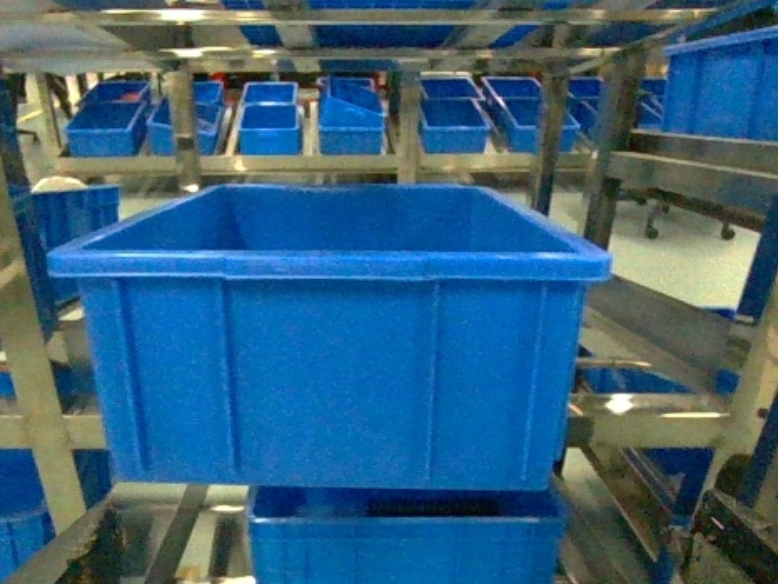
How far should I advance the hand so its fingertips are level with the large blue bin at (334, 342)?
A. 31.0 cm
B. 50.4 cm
A. 31.0 cm
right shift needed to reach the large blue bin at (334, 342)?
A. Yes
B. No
B. No
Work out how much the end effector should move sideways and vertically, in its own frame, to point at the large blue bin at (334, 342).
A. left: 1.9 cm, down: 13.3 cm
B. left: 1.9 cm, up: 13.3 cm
A. left: 1.9 cm, down: 13.3 cm
